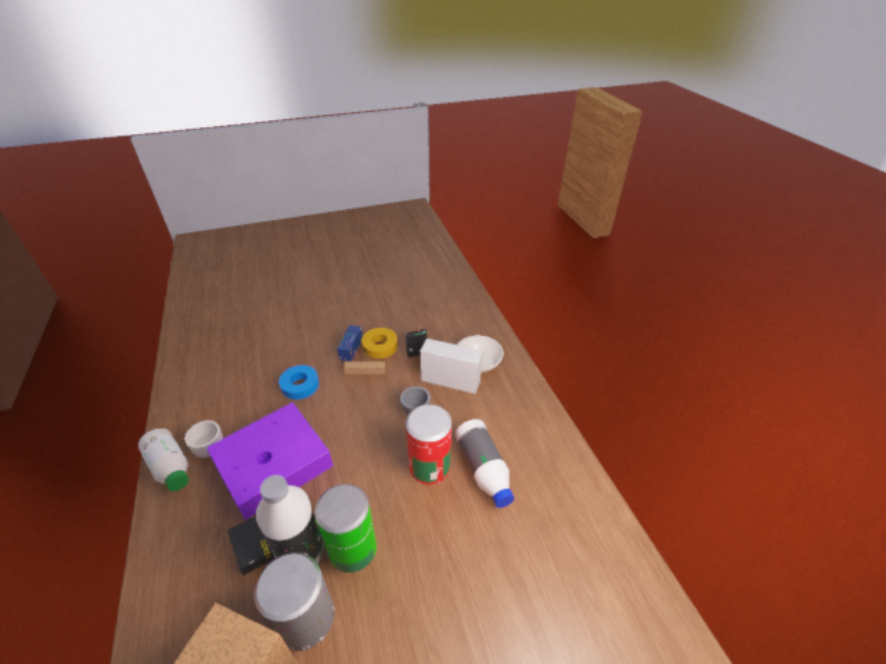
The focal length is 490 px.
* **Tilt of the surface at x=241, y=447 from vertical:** 90°
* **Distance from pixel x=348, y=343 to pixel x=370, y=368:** 0.07 m
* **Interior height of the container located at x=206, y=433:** 0.03 m
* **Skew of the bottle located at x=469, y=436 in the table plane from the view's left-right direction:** 70°
